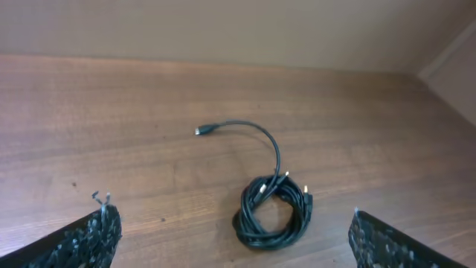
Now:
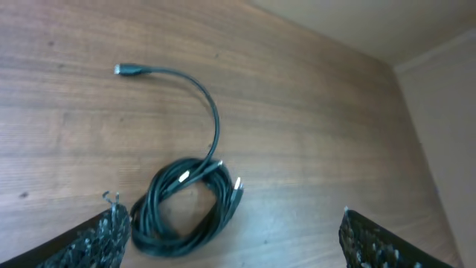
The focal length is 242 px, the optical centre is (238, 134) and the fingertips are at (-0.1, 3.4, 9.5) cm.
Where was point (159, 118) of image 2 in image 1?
[232, 157]
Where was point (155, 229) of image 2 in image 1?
[254, 230]
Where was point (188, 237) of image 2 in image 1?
[280, 231]
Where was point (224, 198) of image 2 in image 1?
[299, 203]
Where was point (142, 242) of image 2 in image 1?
[247, 237]
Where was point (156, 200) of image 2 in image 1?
[249, 207]
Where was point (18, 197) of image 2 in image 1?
[160, 222]
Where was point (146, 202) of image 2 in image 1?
[241, 212]
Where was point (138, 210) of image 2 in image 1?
[238, 218]
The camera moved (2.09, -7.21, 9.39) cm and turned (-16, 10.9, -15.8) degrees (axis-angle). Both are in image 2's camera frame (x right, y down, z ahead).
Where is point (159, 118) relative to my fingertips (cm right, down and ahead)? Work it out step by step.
Same point in image 1: (232, 157)
Lens distortion: small
With the camera's turn undone = (232, 157) rotated by (16, -10.9, 15.8) degrees = (188, 80)
Parallax in y = 80 - 118 = -38 px
Pixels from centre = 80 - 134 = -54 px
Depth = (focal length × move down - pixels from centre × move ahead) / parallax = (242 × (-7.21) - (-54) × 9.39) / (-38) = (-1744.82 - (-507.06)) / (-38) = -1237.76 / (-38) = 32.6 cm
Right of the camera = (x - centre x) × depth / focal length = (159 - 238) × 32.6 / 242 = -10.6 cm
Down from the camera = (y - centre y) × depth / focal length = (118 - 134) × 32.6 / 242 = -2.2 cm
From the fingertips = (right, down, depth) - fingertips = (-10.6, -2.2, 32.6) - (-0.1, 3.4, 9.5) = (-10.5, -5.6, 23.1) cm
If I closed now, would that point be between the fingertips? no
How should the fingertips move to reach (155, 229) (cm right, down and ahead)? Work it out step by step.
Same point in image 1: (254, 230)
Lens distortion: small
With the camera's turn undone = (254, 230) rotated by (16, -10.9, 15.8) degrees = (192, 154)
Parallax in y = 154 - 229 = -75 px
Pixels from centre = 154 - 134 = 20 px
Depth = (focal length × move down - pixels from centre × move ahead) / parallax = (242 × (-7.21) - 20 × 9.39) / (-75) = (-1744.82 - 187.8) / (-75) = -1932.62 / (-75) = 25.8 cm
Right of the camera = (x - centre x) × depth / focal length = (155 - 238) × 25.8 / 242 = -8.8 cm
Down from the camera = (y - centre y) × depth / focal length = (229 - 134) × 25.8 / 242 = 10.1 cm
From the fingertips = (right, down, depth) - fingertips = (-8.8, 10.1, 25.8) - (-0.1, 3.4, 9.5) = (-8.7, 6.7, 16.3) cm
If I closed now, would that point be between the fingertips? no
